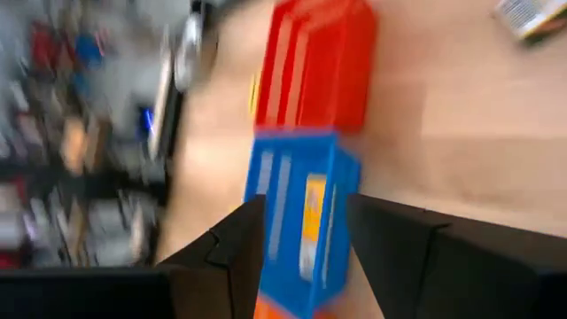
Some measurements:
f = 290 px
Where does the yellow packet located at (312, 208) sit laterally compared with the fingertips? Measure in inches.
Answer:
0.7in to the right.
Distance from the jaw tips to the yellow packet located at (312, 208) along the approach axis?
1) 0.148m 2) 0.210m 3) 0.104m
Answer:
1) 0.148m
